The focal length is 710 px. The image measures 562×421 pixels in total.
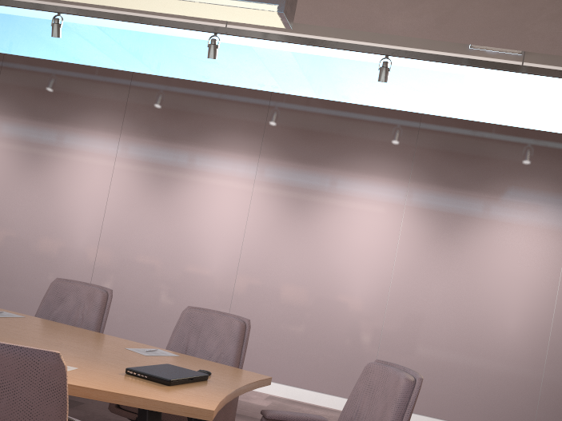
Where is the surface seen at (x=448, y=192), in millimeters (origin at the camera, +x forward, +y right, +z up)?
(6914, 1646, 172)

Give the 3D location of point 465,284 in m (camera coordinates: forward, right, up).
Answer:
(6.79, 1.79, -0.72)

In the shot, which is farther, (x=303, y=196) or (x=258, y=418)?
(x=303, y=196)

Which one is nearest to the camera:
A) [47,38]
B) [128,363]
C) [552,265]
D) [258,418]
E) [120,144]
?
[128,363]

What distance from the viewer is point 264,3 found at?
3.14 metres

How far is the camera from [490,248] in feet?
22.2

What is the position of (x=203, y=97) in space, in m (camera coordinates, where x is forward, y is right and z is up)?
(7.54, -0.81, 1.19)

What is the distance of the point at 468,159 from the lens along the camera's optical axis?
6.92m

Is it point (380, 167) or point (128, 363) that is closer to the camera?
point (128, 363)

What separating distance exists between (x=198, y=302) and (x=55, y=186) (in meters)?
2.05

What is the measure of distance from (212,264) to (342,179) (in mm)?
1598

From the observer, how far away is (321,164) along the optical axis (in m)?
7.20

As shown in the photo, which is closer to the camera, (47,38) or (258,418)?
(258,418)

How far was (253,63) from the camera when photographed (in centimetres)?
782

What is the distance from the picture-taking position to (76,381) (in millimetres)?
2660

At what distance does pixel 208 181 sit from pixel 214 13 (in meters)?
4.19

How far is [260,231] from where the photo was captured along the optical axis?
7.26 metres

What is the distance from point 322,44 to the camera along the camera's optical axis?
600 centimetres

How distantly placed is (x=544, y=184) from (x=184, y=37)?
4171 millimetres

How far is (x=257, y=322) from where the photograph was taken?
716 centimetres

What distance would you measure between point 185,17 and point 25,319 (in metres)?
4.58

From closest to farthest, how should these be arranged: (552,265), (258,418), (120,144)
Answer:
(258,418), (552,265), (120,144)

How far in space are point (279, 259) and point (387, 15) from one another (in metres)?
3.07
